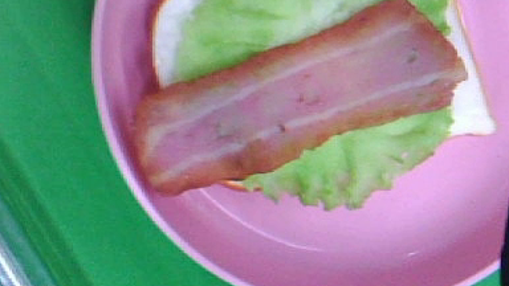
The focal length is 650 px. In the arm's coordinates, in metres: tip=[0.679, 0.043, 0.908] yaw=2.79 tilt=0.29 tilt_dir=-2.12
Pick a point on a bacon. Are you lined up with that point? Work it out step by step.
Bacon: pixel (232, 123)
Where the gripper would land: (211, 117)
Offset right in the image ~ 0.009 m
Offset up in the image ~ -0.003 m
Image right, in the arm's axes = (cos(yaw), sin(yaw)) = (cos(2.79), sin(2.79)) = (-0.939, 0.344)
Image up, in the arm's axes = (-sin(yaw), cos(yaw)) = (-0.344, -0.939)
Move = offset right * image right + offset up * image up = 0.009 * (-0.939, 0.344) + (-0.003) * (-0.344, -0.939) = (-0.007, 0.006) m
Goal = tip + move = (0.679, 0.043) + (-0.007, 0.006) = (0.672, 0.049) m
Distance to move = sqrt((-0.007)**2 + 0.006**2) = 0.009 m
Lined up (within 0.02 m)? 0.009 < 0.02, so yes
